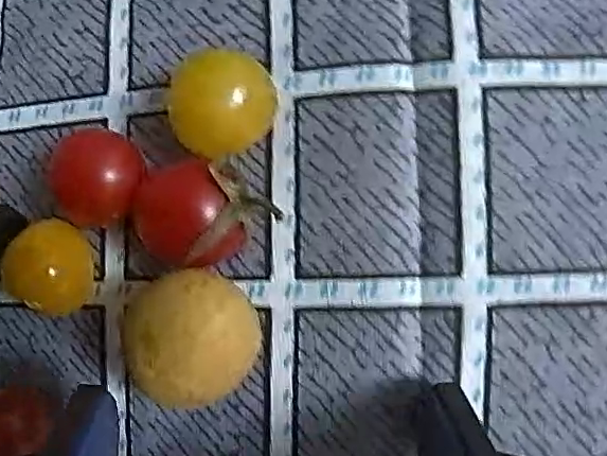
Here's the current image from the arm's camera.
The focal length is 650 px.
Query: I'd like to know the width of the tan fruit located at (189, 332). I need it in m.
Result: About 0.026 metres.
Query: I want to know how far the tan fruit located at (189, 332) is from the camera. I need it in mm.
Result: About 115 millimetres.
